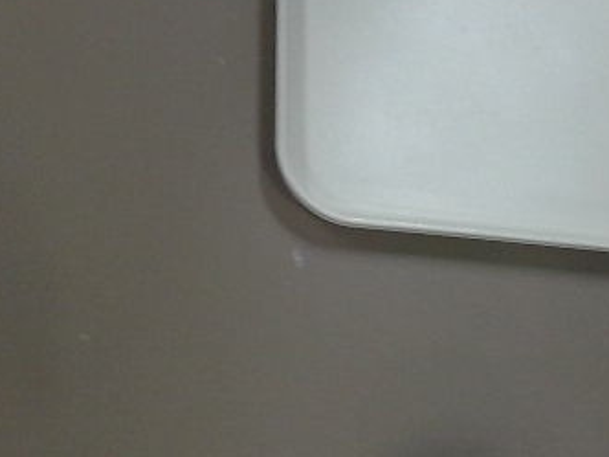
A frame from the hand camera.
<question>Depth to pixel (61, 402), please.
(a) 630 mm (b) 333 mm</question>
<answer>b</answer>
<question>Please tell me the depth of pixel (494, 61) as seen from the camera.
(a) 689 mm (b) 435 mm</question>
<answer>b</answer>
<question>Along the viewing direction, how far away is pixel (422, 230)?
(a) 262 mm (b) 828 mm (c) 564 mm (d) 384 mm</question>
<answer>d</answer>
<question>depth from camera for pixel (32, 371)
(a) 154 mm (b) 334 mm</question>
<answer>b</answer>
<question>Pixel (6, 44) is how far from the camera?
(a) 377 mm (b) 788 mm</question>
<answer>a</answer>
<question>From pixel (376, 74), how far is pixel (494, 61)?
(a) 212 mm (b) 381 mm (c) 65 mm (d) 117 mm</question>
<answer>c</answer>
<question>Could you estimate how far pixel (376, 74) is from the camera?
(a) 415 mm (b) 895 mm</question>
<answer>a</answer>
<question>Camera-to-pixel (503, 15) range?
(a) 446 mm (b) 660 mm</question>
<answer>a</answer>
